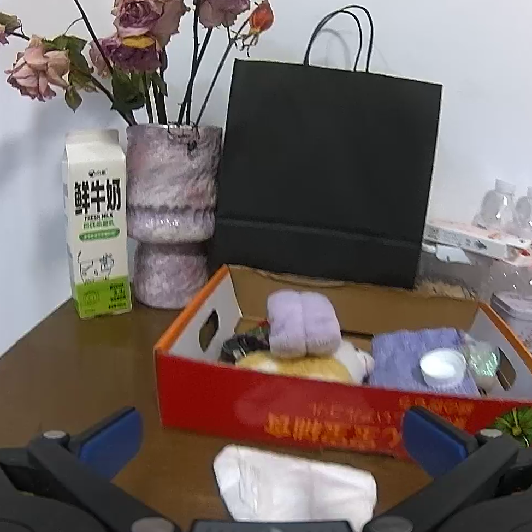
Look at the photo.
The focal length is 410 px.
Looking at the purple plush @ (x=304, y=326), how wide is it? 5.1 cm.
Given the purple plush @ (x=304, y=326) and the milk carton @ (x=95, y=171), return the one farther from the camera. The milk carton.
